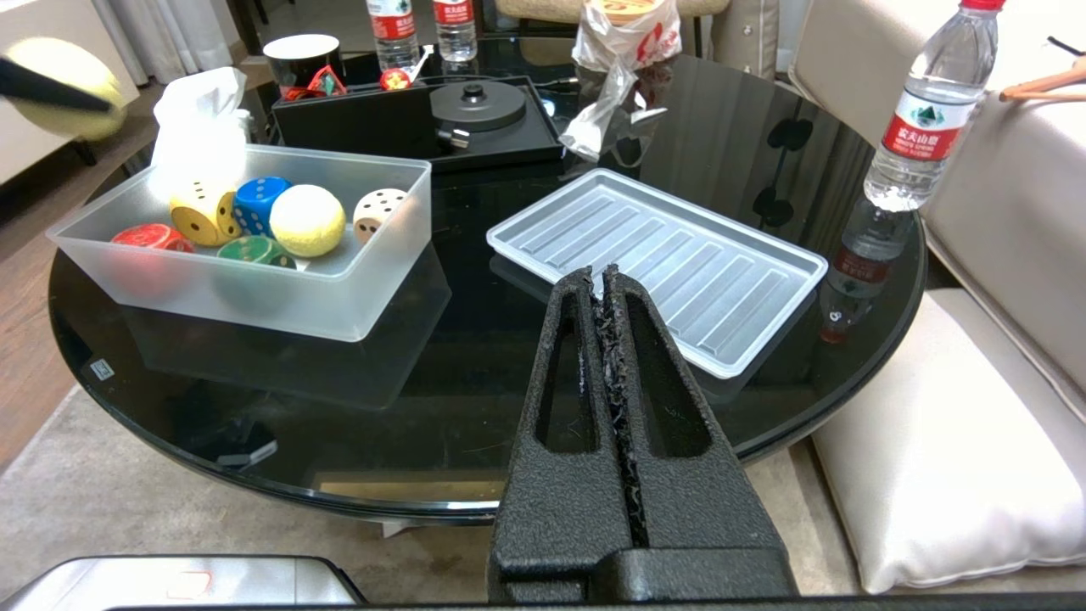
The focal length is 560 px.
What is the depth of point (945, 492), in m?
0.655
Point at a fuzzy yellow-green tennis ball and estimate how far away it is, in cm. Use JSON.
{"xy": [307, 219], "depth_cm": 47.7}
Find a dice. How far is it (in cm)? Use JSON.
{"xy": [258, 193], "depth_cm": 50.4}
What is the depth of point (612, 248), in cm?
52.2
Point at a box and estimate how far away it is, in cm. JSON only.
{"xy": [322, 299], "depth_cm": 39.7}
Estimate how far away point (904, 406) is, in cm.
73.8
